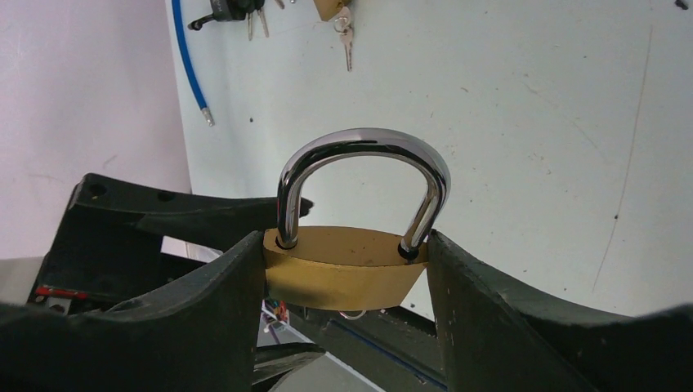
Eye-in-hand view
**If the photo is revealed on screen with a downward wipe, which of the brass padlock or the steel shackle shows up first?**
the steel shackle

**By the rule that equal-sized things look smaller with distance, which of two equal-sized objects at these positions would seem largest, the steel shackle or the thin key near (347, 34)?**
the steel shackle

**Would it be correct to say the thin key near (347, 34) sits farther from the lens than the brass padlock?**
yes

